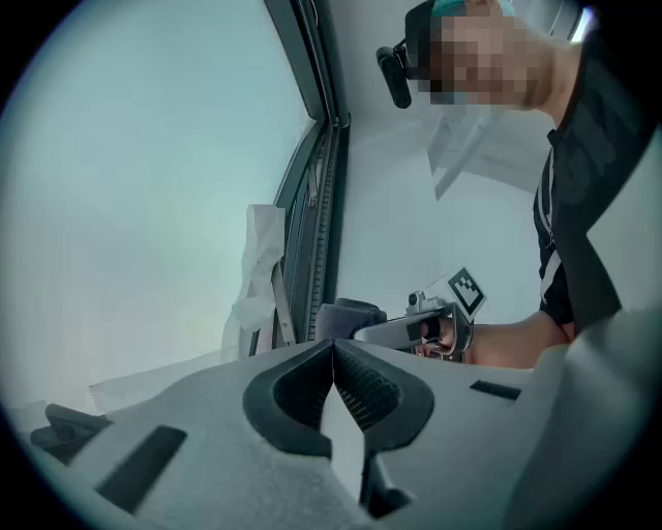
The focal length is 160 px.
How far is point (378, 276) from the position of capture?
0.364 meters

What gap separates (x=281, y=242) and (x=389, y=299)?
27.9cm

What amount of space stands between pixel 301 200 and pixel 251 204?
0.136 metres

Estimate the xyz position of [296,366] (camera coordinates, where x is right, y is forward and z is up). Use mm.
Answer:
(-17, 69, -52)

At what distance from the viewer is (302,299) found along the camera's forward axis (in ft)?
1.133

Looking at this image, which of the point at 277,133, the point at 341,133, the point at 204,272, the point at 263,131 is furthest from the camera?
the point at 341,133

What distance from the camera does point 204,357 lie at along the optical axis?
0.237 meters

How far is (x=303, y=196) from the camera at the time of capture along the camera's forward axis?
0.393 metres

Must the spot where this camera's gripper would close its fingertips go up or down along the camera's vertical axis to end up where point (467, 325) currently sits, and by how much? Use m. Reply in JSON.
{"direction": "down", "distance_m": 0.022}

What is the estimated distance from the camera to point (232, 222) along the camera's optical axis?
0.265 meters

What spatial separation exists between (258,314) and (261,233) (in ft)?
0.550

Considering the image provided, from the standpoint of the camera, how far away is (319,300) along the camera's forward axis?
0.341m

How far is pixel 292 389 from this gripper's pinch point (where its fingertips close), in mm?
54

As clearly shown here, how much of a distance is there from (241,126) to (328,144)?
0.271 meters

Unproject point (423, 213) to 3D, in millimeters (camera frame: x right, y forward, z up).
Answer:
(242, 361, 127)

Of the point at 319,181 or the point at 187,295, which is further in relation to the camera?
the point at 319,181

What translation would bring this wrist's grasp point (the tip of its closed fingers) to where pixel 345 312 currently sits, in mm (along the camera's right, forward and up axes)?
(9, 56, -1)

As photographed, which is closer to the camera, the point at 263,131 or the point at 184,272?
the point at 184,272

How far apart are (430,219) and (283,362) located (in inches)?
17.00

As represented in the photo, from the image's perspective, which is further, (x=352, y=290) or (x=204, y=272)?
(x=352, y=290)

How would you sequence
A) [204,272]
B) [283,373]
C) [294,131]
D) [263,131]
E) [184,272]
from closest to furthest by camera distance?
[283,373], [184,272], [204,272], [263,131], [294,131]

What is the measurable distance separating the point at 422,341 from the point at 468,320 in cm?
6.2

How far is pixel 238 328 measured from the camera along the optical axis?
329mm

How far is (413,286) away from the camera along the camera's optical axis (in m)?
0.341

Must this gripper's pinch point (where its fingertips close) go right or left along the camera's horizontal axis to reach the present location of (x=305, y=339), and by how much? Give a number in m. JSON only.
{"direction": "left", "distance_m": 0.062}

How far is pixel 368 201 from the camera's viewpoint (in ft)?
1.311

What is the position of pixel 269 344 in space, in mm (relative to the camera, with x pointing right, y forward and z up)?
(-162, 374, -218)
